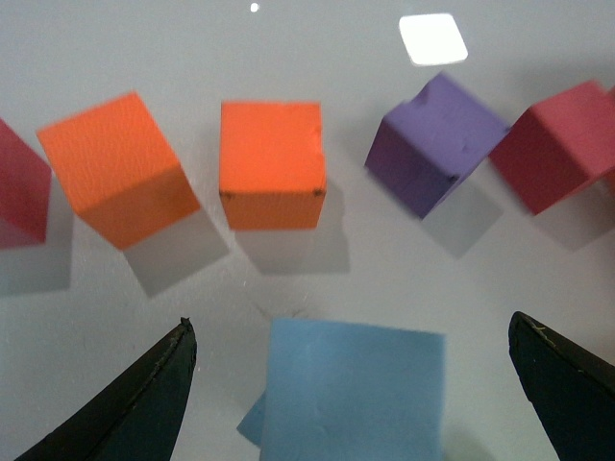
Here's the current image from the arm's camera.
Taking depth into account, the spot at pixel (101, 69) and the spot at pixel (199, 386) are 24.9 cm apart.
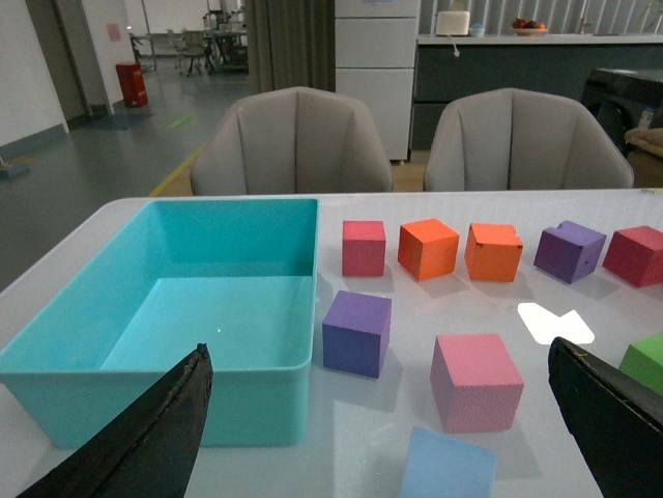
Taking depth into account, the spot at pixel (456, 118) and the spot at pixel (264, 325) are 75.6 cm apart.
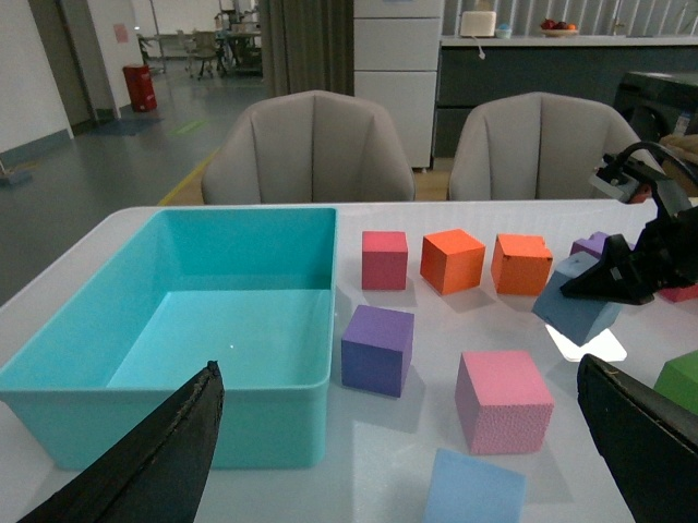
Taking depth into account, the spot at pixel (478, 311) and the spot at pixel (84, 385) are 43.6 cm apart.
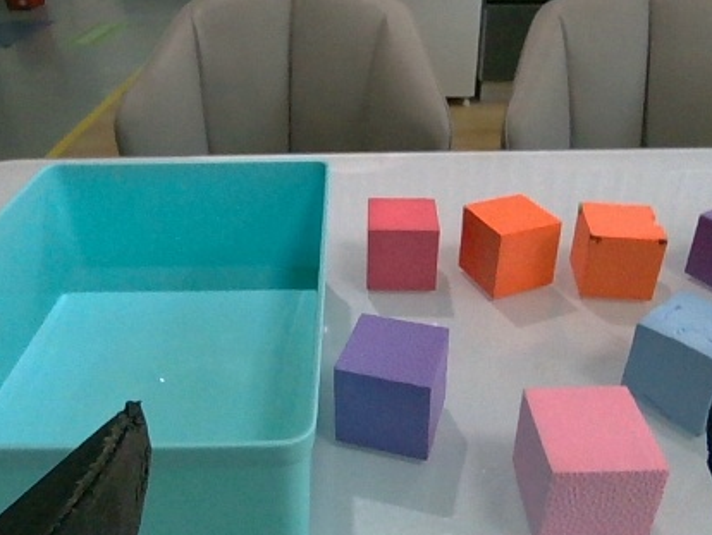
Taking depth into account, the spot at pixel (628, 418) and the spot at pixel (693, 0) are 88.7 cm apart.
